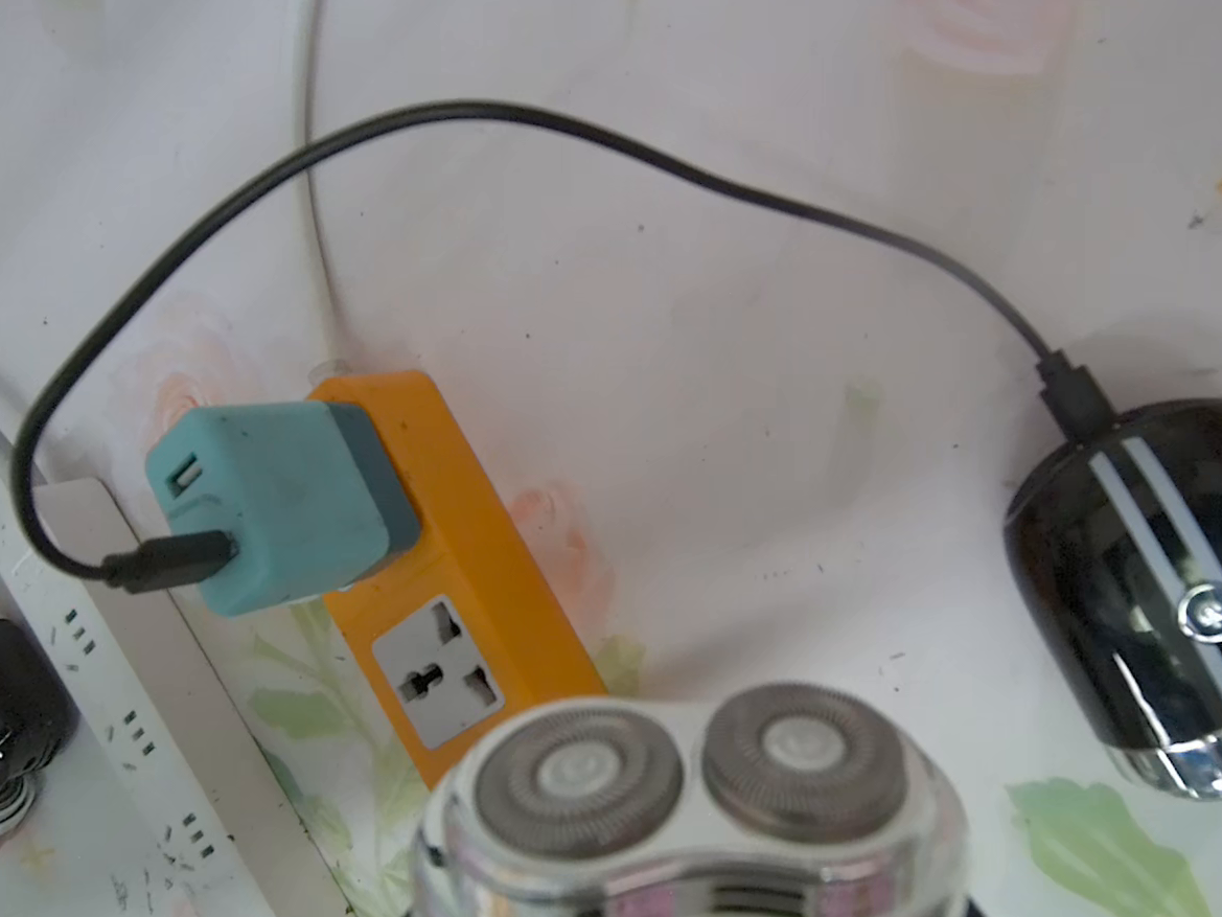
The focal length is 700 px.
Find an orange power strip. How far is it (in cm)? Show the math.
Position in the image: (454, 625)
Opposite edges: (329, 612), (507, 513)
Apparent size = √((507 - 329)² + (612 - 513)²) = 204 px
Physical size ≈ 5.8 cm
Depth = focal length · physical size / apparent size = 700 · 5.8 / 204 = 19.9 cm
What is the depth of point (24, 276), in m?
0.276
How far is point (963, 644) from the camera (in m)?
0.181
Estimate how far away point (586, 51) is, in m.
0.186
